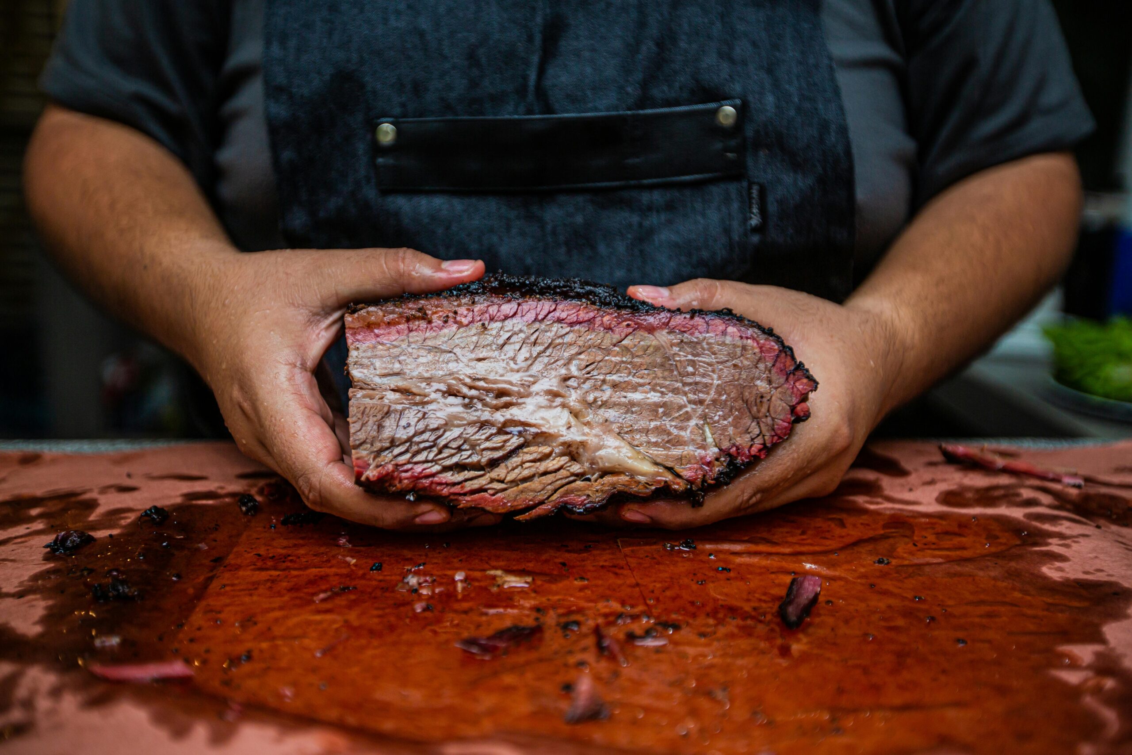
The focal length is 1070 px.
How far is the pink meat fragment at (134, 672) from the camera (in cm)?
38.1
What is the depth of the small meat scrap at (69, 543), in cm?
45.7
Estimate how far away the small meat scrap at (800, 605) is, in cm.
41.7
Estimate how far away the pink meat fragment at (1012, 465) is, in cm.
55.1
